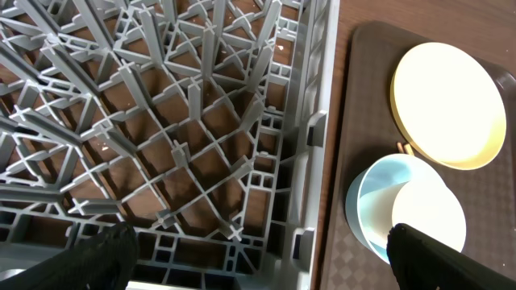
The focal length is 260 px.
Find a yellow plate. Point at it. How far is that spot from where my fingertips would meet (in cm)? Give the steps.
Where the fingertips would meet: pixel (257, 237), depth ≈ 9.5 cm
Yellow plate: pixel (447, 105), depth ≈ 37.6 cm
Ahead = object depth - fingertip depth = 37.6 - 9.5 = 28.1 cm
Right of the fingertips ≈ 27.2 cm
Down from the fingertips ≈ -9.2 cm
Straight-line distance = √(ahead² + right² + down²) = √(28.1² + 27.2² + (-9.2)²) = 40.2 cm
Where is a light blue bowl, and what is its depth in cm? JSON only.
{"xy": [398, 168], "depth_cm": 30.3}
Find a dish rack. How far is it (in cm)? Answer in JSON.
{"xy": [85, 47], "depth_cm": 27.7}
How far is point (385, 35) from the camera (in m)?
0.381
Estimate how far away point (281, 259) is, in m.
0.228
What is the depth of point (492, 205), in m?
0.359
